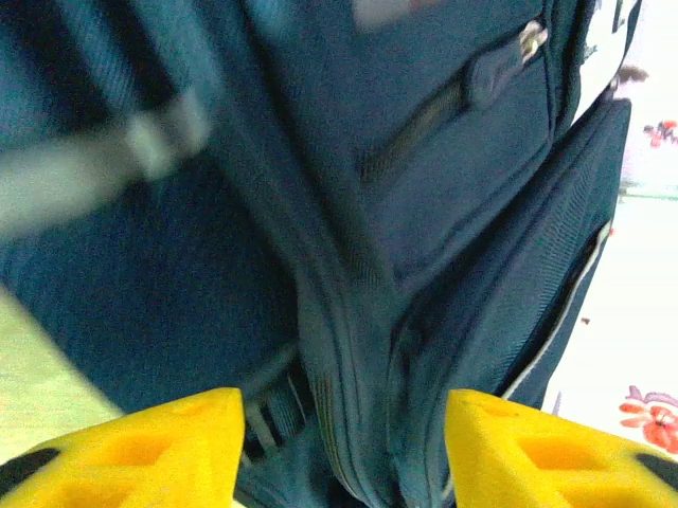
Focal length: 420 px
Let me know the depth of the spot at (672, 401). Approximately 63.0 cm.
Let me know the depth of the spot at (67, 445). Approximately 6.8 cm.
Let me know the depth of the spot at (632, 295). Approximately 70.0 cm.
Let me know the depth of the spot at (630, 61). Approximately 46.8 cm.
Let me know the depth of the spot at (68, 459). Approximately 6.4 cm.
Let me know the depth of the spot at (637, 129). Approximately 57.6 cm.
